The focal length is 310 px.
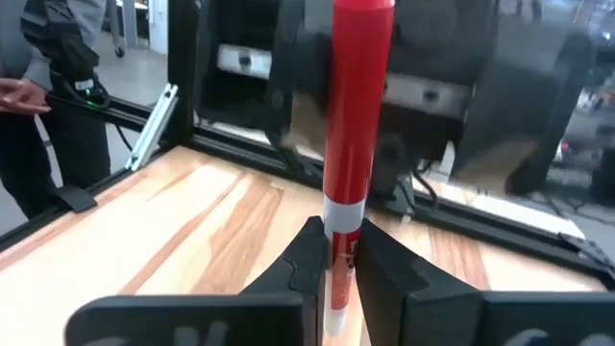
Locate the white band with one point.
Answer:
(343, 215)

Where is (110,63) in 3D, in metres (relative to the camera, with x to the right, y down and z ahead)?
(-2.013, -1.130, 3.156)

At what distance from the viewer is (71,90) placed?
58.2 centimetres

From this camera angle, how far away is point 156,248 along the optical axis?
352 millimetres

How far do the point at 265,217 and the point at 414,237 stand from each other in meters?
0.225

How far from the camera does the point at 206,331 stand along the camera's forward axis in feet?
0.121

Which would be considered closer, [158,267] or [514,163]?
[514,163]

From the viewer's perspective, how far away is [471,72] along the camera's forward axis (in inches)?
4.31

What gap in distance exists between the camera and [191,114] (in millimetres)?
544

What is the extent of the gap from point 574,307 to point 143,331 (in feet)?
0.165

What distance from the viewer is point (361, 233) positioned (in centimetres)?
9.1

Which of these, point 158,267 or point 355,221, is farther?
point 158,267

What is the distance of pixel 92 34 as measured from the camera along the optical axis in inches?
23.77

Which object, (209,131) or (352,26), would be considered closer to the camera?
(352,26)

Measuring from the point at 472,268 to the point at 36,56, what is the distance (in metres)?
0.812

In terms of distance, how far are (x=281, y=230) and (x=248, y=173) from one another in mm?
147

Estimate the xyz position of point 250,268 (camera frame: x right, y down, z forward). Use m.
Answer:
(-0.066, 0.107, 0.356)

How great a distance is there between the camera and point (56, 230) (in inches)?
13.51

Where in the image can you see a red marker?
(357,107)
